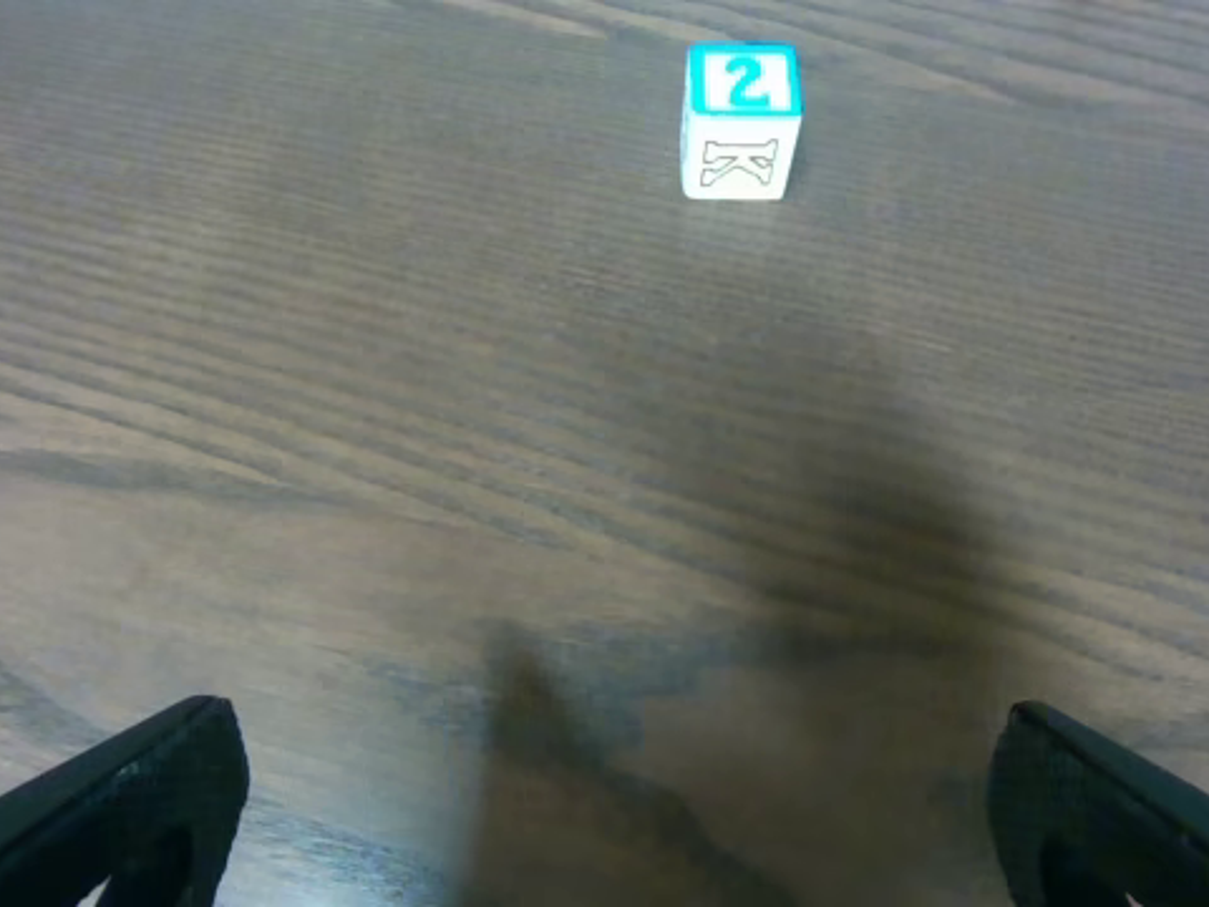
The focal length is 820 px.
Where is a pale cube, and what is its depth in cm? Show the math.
Pixel: (741, 79)
Edge pixels: (684, 119), (800, 124)
Span in pixels = sqrt((800 - 684)**2 + (124 - 119)**2) = 116 px
Real span ~ 3.0 cm
Depth = focal length * real span / span in pixels = 820 * 3.0 / 116 = 21.2 cm
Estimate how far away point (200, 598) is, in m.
0.183
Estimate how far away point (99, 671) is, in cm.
17.6
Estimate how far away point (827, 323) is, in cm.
21.7
